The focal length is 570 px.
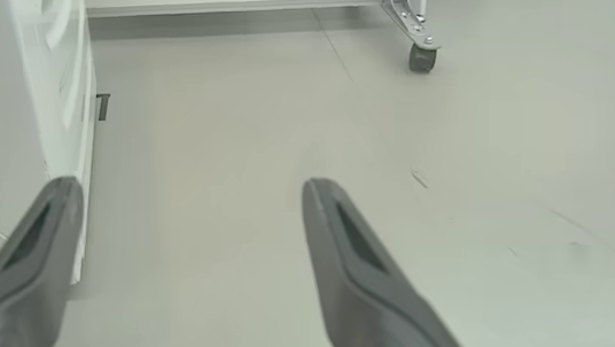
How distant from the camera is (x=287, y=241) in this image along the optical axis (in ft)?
2.292

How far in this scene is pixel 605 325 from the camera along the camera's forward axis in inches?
25.86

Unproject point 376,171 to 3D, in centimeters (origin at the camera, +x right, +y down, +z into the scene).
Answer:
(9.1, -0.3, 82.7)

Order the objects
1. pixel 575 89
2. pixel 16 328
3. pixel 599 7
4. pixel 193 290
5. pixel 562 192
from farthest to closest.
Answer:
pixel 599 7 → pixel 575 89 → pixel 562 192 → pixel 193 290 → pixel 16 328

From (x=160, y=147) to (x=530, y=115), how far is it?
57.3 cm

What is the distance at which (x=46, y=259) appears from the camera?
0.265 ft

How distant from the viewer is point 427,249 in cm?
71.6

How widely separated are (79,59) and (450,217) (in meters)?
0.527

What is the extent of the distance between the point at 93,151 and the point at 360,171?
1.276 feet

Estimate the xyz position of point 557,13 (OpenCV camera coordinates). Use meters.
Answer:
(0.499, -0.330, 1.307)

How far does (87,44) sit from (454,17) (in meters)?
0.768

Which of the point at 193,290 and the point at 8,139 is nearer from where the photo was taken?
the point at 8,139

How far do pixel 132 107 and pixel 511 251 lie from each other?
1.913ft

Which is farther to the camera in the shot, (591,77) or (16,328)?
(591,77)

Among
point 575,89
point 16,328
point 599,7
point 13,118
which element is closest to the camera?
point 16,328

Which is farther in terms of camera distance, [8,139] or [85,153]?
[85,153]

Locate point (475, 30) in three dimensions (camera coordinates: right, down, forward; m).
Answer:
(0.317, -0.281, 1.214)

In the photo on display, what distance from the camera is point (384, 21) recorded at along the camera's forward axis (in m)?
1.224

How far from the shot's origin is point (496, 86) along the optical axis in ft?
3.388

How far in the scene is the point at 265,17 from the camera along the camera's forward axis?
1.210 meters

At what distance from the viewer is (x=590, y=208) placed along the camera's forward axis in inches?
31.69

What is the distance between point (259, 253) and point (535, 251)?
12.64 inches

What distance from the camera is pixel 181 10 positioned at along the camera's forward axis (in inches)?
40.87
